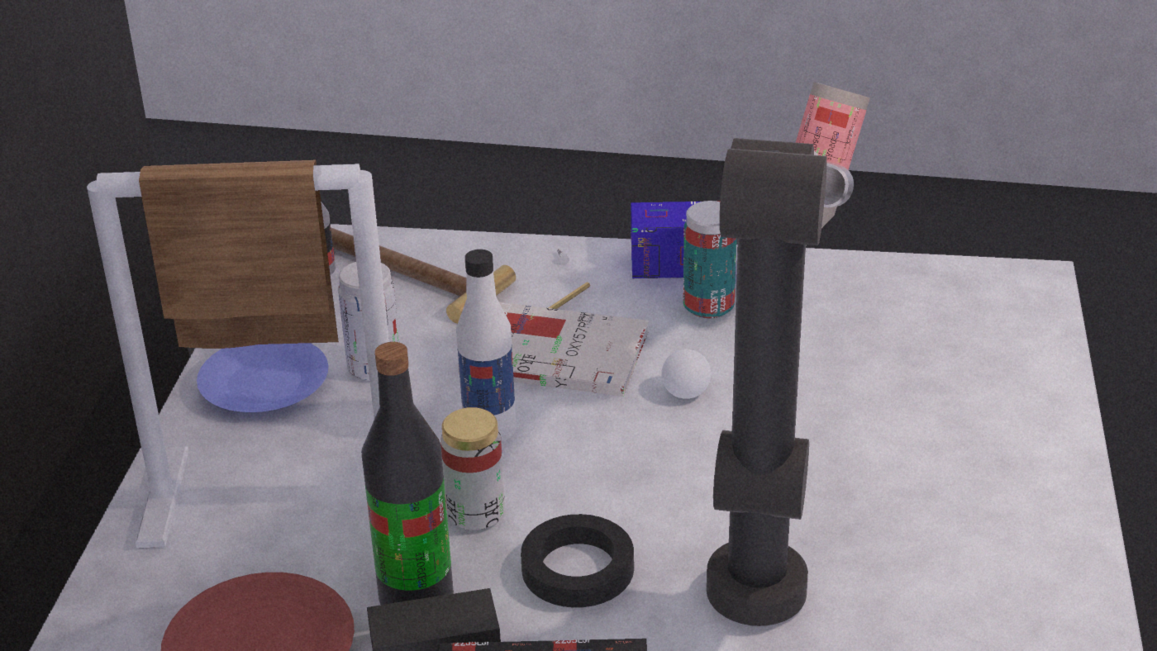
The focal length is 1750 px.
* **lens-to-point at (x=216, y=65) distance:** 4.6 m.
* **the point at (x=1143, y=79) observed depth:** 4.1 m.
* **estimated depth of the point at (x=392, y=575):** 1.7 m.
* **the bottle at pixel (x=486, y=346) observed depth:** 1.9 m.
* **distance camera to the ball at pixel (x=686, y=373):** 2.0 m.
* **the box at pixel (x=434, y=622) depth estimate:** 1.7 m.
* **distance camera to the book at pixel (x=573, y=349):** 2.1 m.
